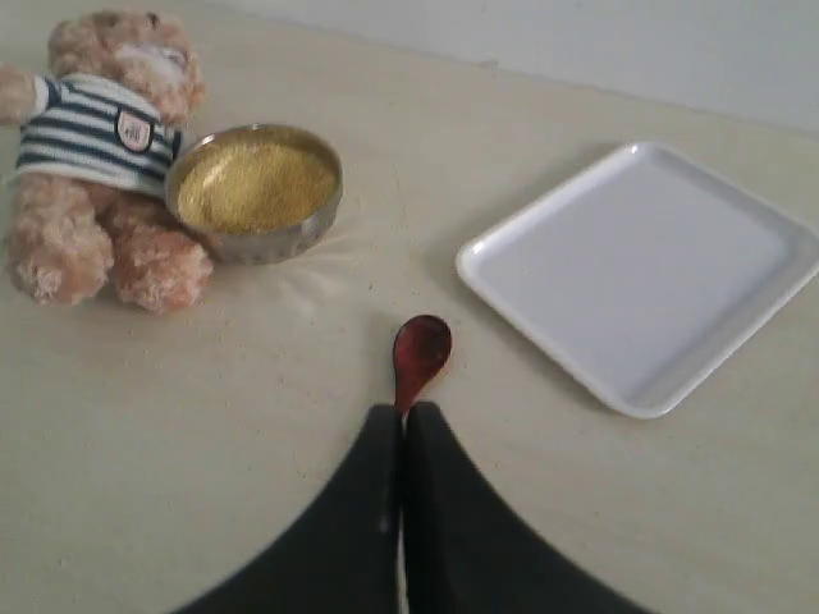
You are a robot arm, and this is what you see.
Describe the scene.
A dark gripper reaches over a pale tabletop toward a small reddish-brown utensil. A plush toy in a striped top sits at the upper left beside a metal bowl of yellow grains. An empty white item with a raised rim lies on the right.
tcp to the spoon at (422, 351) along the approach axis, how far
Give it in inches. Use a full sentence.
The approach depth from the fingertips to the spoon at (422, 351) is about 12.1 inches.
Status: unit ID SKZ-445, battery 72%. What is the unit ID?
SKZ-445
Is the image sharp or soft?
Soft
Which way must you shift to be aligned with the spoon at (422, 351): left or right? Use a full sentence.
The spoon at (422, 351) is positioned to the gripper's right.
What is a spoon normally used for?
It is used for scooping, stirring or eating food.
